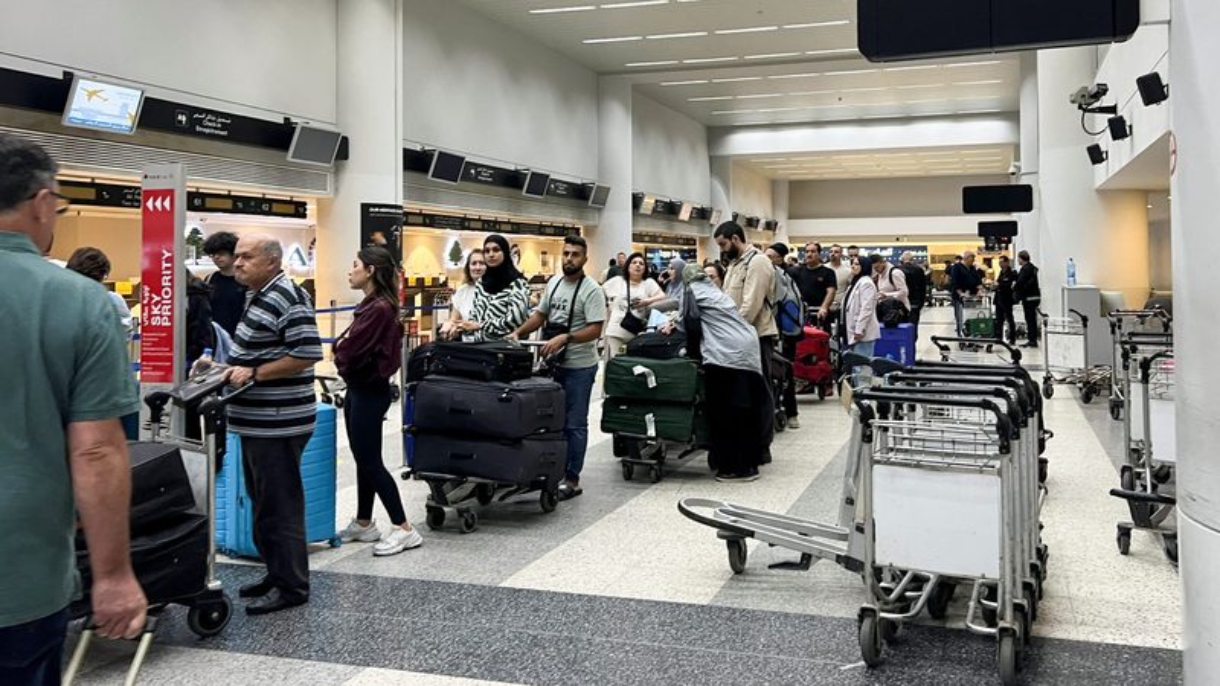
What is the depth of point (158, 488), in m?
3.641
